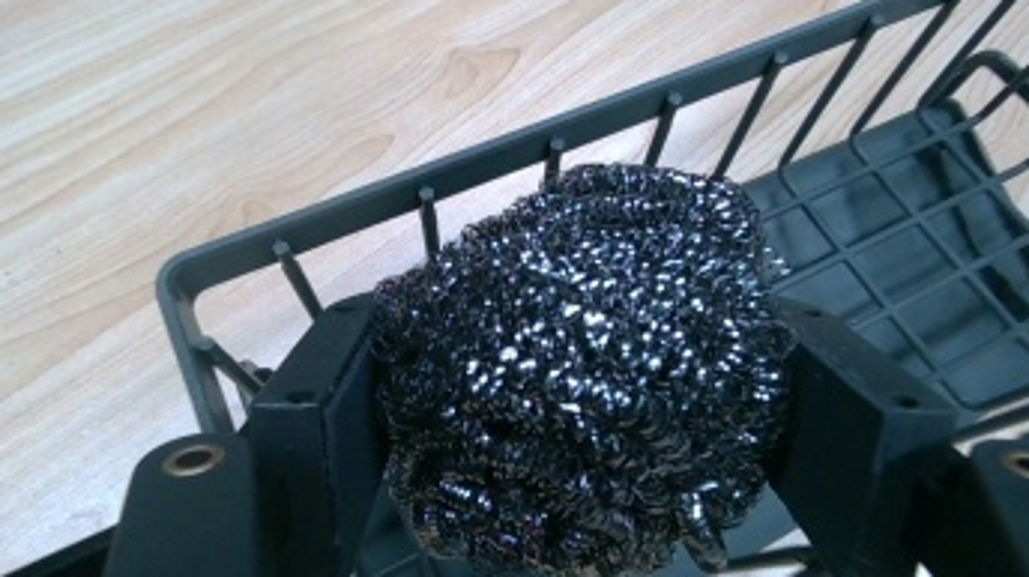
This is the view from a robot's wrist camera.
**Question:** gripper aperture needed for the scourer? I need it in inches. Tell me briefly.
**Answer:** Around 2.0 inches, I'd say.

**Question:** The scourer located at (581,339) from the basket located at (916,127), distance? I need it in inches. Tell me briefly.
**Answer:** Roughly 7.4 inches.

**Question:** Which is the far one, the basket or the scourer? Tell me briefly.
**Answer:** The basket, by depth.

